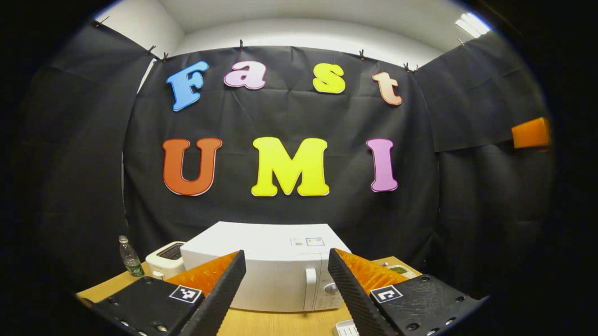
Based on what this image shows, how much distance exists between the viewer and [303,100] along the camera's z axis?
32.10 inches

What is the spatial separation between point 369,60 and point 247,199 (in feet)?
3.911

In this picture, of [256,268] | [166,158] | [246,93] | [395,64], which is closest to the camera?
[256,268]

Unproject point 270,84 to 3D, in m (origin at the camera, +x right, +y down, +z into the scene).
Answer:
(-0.136, -0.476, 0.804)

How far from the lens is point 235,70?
785 mm

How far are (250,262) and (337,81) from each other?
983 mm

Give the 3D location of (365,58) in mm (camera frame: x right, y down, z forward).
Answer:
(448, -816, 916)

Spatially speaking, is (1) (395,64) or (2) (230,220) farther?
(1) (395,64)

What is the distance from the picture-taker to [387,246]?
0.773 m

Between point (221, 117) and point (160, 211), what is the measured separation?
57.7 centimetres

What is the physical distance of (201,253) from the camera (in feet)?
0.990

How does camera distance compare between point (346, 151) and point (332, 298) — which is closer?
point (332, 298)

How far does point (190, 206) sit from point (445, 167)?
129.6cm

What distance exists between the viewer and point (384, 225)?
783mm

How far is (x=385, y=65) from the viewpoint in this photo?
0.913 meters

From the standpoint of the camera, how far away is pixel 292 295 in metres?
0.309

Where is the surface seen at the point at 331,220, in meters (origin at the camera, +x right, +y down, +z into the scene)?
(0.145, 0.265, 0.762)

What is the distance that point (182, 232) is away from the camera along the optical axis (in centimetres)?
63.2

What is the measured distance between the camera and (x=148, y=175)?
61.2 centimetres

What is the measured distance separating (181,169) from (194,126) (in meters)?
0.235

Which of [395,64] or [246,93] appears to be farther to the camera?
[395,64]

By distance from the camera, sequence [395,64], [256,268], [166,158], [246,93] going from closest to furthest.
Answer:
1. [256,268]
2. [166,158]
3. [246,93]
4. [395,64]

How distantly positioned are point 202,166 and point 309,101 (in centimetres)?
60.2
